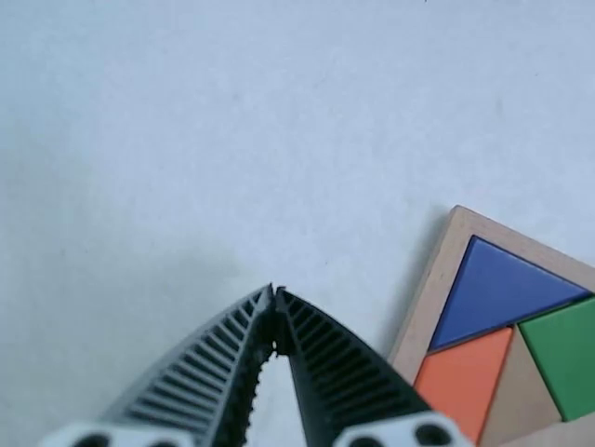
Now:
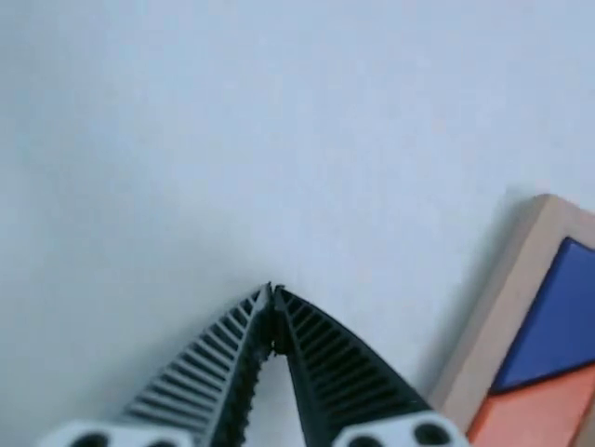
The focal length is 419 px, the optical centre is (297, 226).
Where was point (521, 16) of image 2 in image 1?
[429, 90]
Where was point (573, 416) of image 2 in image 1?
[495, 367]
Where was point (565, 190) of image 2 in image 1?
[472, 205]
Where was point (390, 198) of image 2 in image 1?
[345, 217]
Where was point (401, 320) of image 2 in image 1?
[359, 304]
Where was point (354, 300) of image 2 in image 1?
[323, 291]
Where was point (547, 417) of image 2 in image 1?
[475, 369]
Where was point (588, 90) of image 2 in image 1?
[482, 136]
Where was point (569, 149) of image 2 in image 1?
[472, 176]
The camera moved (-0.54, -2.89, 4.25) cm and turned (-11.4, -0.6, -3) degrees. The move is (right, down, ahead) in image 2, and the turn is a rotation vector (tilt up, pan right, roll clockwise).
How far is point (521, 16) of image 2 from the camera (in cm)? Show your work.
In image 1: (429, 90)
Lens distortion: small
Without the rotation = (429, 90) rotated by (11.4, 0.6, 3) degrees = (456, -2)
Disparity in x = 456 − 521 = -65 px
Pixels from centre = 456 − 297 = 159 px
Depth = (focal length × move right − pixels from centre × move ahead) ÷ disparity = (419 × (-0.54) − 159 × 4.25) ÷ (-65) = (-226.26 − 675.75) ÷ (-65) = -902.01 ÷ (-65) = 13.9 cm
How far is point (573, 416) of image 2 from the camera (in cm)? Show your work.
In image 1: (495, 367)
Lens distortion: small
Without the rotation = (495, 367) rotated by (11.4, 0.6, 3) degrees = (486, 289)
Disparity in y = 289 − 416 = -127 px
Pixels from centre = 289 − 226 = 63 px
Depth = (focal length × move down − pixels from centre × move ahead) ÷ disparity = (419 × (-2.89) − 63 × 4.25) ÷ (-127) = (-1210.91 − 267.75) ÷ (-127) = -1478.66 ÷ (-127) = 11.6 cm
